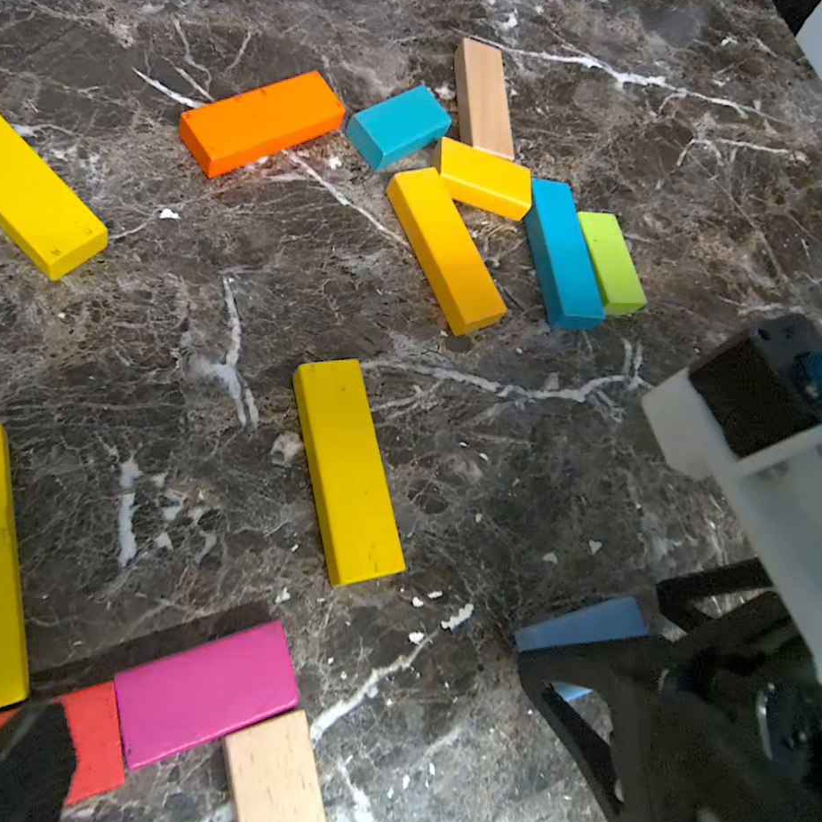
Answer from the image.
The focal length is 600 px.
The physical width of the yellow bar near (345, 463) comes out to 32 mm.
Between the yellow bar near (345, 463) and the pink bar near (215, 690), the object deeper in the scene is the yellow bar.
The physical length of the yellow bar near (345, 463) comes to roughly 90 mm.
From the yellow bar near (345, 463) to the pink bar near (215, 690) it is 95 mm.
